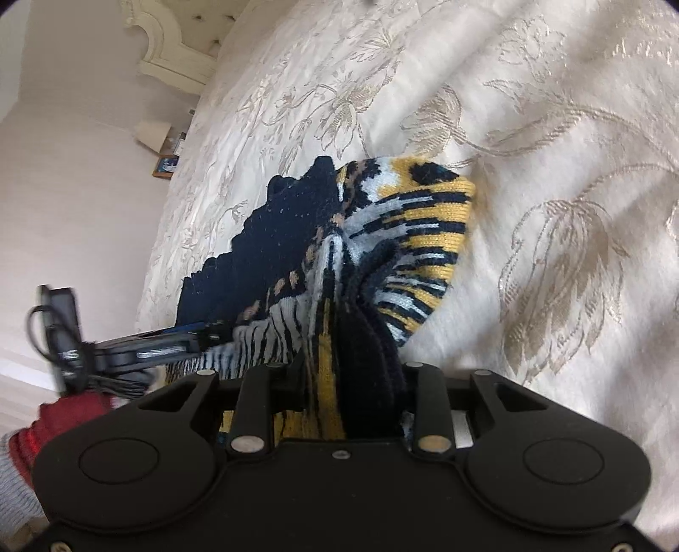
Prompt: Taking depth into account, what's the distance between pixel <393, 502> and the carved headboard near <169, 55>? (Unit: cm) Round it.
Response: 187 centimetres

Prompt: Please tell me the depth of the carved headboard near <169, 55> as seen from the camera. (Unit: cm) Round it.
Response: 115 centimetres

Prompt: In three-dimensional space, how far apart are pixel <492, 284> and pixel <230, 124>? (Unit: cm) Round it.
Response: 64 centimetres

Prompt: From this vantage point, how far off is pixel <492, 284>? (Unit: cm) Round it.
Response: 10 centimetres

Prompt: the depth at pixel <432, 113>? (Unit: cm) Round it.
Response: 14 centimetres

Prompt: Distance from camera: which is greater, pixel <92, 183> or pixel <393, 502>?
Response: pixel <92, 183>

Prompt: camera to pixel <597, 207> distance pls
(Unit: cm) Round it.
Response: 7 centimetres

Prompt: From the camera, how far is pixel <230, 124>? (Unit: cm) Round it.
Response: 57 centimetres

